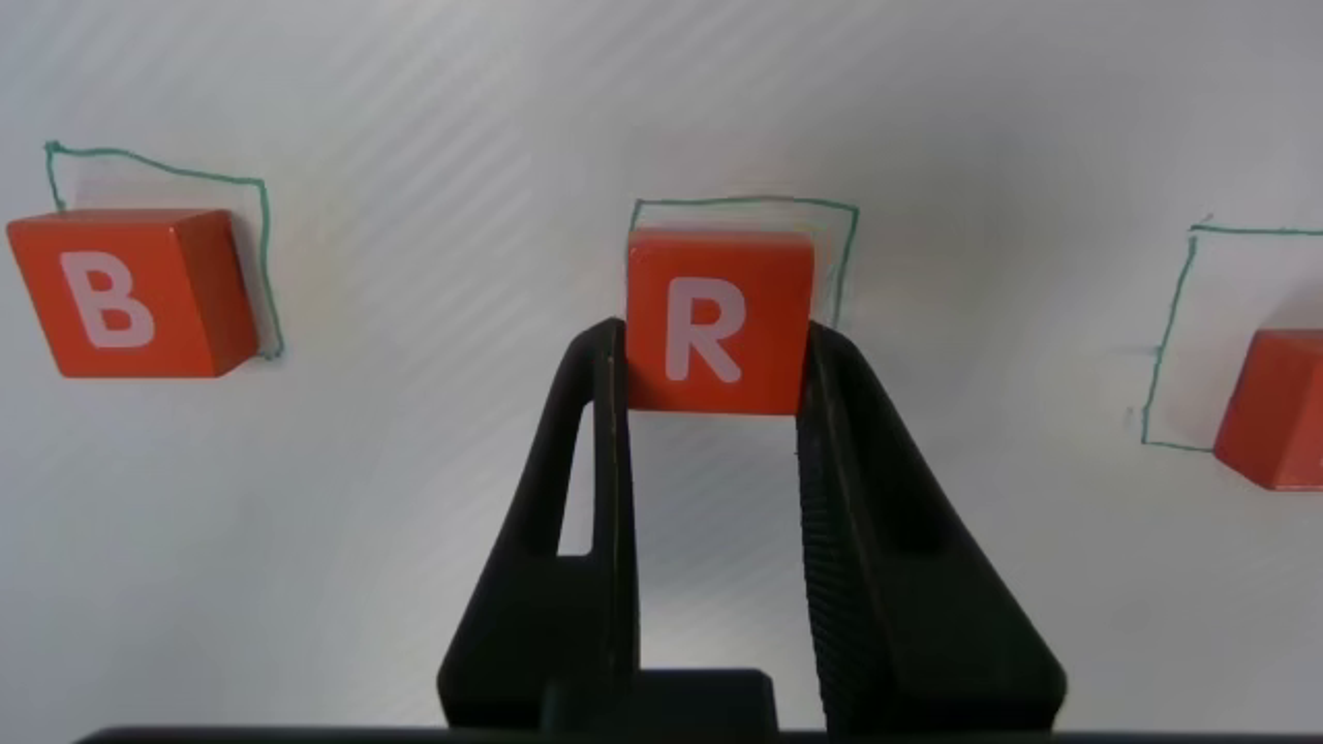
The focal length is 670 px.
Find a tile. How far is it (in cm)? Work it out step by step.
Position in the image: (1278, 410)
Edge pixels: (1268, 325), (1268, 488)
Size in the image = 488 - 325 = 163 px
Physical size ≈ 3.2 cm
Distance = focal length * physical size / size in the image = 670 * 3.2 / 163 = 13.2 cm
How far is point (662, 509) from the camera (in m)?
0.149
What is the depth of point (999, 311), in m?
0.131
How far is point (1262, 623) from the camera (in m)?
0.161
